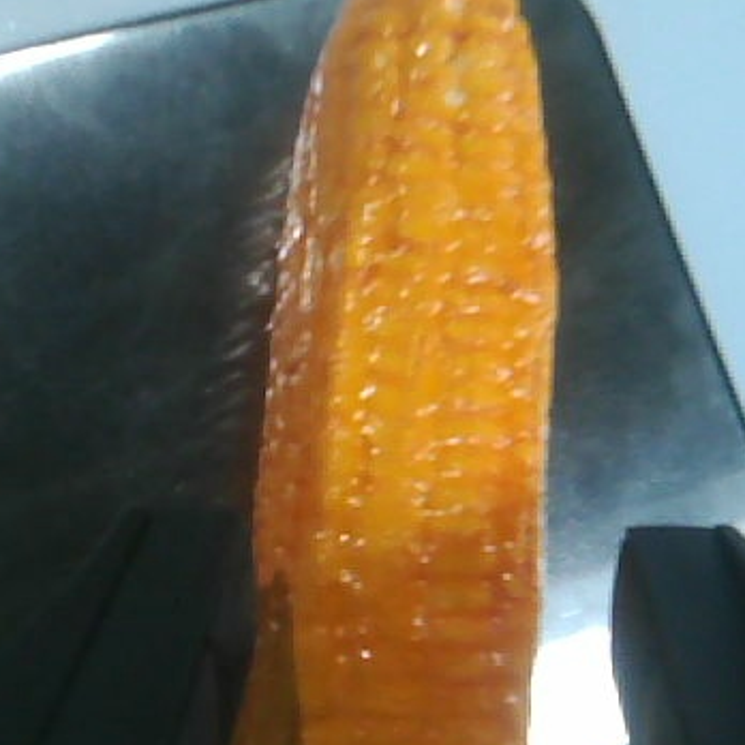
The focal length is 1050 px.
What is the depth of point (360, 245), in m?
0.136
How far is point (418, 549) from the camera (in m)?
0.128
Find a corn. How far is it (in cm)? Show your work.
Pixel: (399, 489)
Edge pixels: (267, 415), (545, 430)
Size in pixels = √((545 − 267)² + (430 − 415)²) = 278 px
Physical size ≈ 3.7 cm
Depth = focal length × physical size ÷ size in pixels = 1050 × 3.7 ÷ 278 = 14.0 cm
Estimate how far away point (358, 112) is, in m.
0.143
